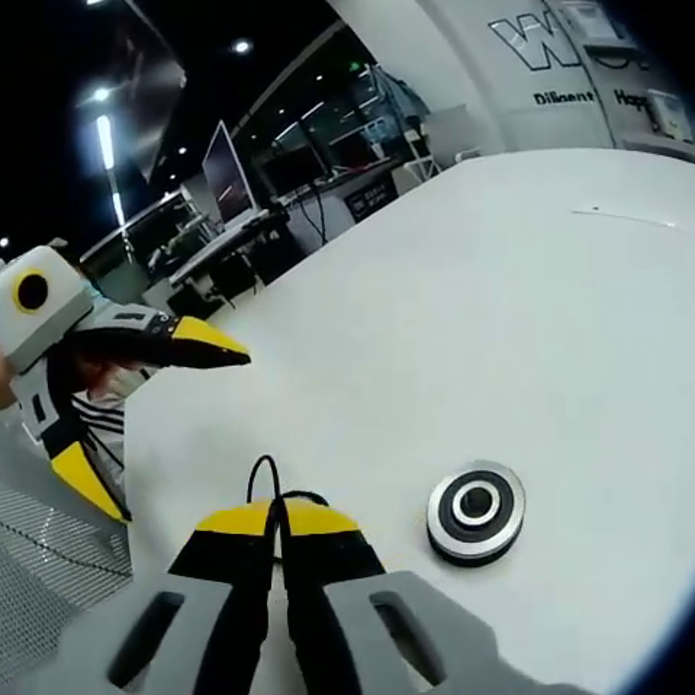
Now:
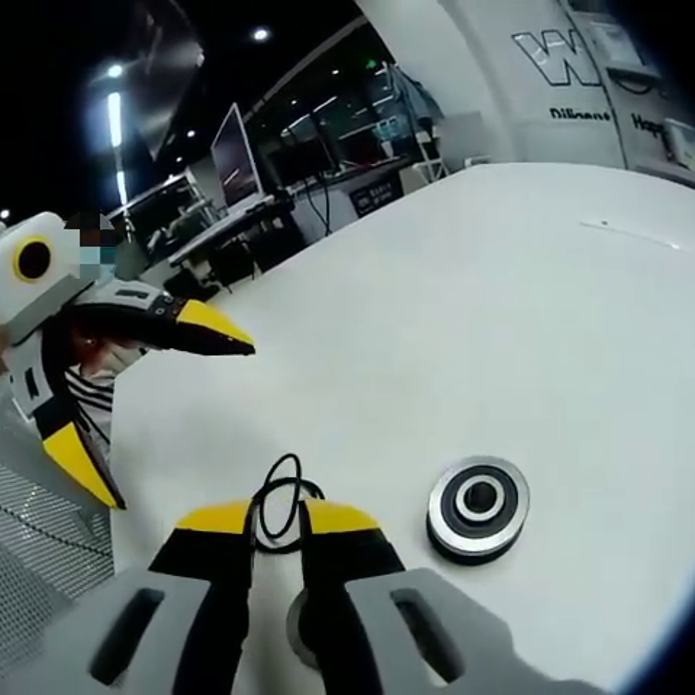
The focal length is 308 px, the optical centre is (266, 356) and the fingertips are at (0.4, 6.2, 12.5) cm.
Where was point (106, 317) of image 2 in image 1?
[106, 341]
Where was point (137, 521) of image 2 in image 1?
[150, 533]
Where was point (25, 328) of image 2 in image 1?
[30, 357]
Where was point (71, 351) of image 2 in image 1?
[78, 377]
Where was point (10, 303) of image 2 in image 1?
[14, 335]
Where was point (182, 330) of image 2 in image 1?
[178, 346]
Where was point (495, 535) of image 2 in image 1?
[491, 538]
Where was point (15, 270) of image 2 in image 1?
[15, 303]
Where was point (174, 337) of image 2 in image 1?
[172, 354]
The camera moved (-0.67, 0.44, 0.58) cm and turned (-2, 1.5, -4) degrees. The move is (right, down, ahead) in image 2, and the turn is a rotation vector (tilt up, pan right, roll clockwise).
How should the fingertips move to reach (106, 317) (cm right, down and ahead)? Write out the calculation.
In image 1: (106, 341)
Lens distortion: too large to triangulate
Depth: about 17.9 cm
Right of the camera: about -10.3 cm
Down from the camera: about -2.6 cm
From the fingertips = (right, down, depth) - fingertips = (-10.3, -2.6, 17.9) - (0.4, 6.2, 12.5) = (-10.7, -8.8, 5.4) cm
Between the fingers? no
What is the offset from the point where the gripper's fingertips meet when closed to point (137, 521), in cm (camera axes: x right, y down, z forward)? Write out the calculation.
In image 1: (150, 533)
Lens distortion: too large to triangulate
Depth: about 18.0 cm
Right of the camera: about -9.1 cm
Down from the camera: about 11.6 cm
From the fingertips = (right, down, depth) - fingertips = (-9.1, 11.6, 18.0) - (0.4, 6.2, 12.5) = (-9.5, 5.4, 5.5) cm
Between the fingers? no
